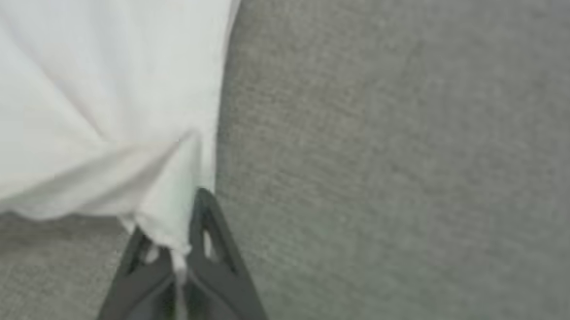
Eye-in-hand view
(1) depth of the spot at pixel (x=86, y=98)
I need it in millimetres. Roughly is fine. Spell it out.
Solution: one hundred twenty-seven millimetres
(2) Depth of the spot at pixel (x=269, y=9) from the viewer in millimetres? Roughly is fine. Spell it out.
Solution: one hundred fifty-four millimetres
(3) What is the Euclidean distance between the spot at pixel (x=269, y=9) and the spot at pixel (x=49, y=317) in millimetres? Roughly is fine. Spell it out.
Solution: one hundred thirteen millimetres
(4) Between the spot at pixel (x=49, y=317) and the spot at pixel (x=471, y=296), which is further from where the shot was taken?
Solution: the spot at pixel (x=471, y=296)
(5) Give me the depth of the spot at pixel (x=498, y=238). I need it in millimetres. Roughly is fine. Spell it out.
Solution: one hundred fifty-two millimetres
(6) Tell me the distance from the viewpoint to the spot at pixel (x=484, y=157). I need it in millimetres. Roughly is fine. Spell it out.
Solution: one hundred sixty millimetres
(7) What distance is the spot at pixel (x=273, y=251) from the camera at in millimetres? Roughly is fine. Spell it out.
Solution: one hundred twenty-nine millimetres
